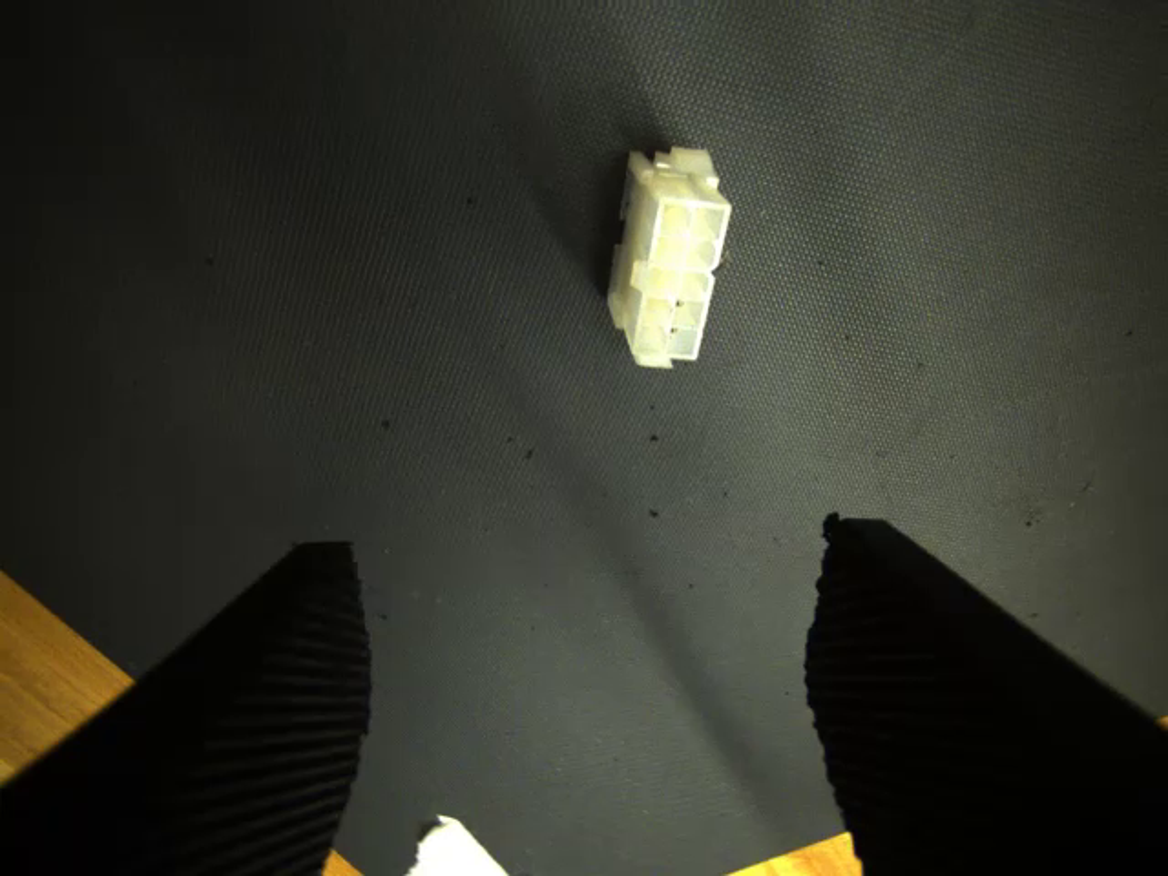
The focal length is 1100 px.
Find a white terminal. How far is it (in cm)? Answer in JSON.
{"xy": [670, 256], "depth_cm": 16.3}
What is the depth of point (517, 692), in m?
0.227
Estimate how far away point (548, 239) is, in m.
0.177
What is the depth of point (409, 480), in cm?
19.8
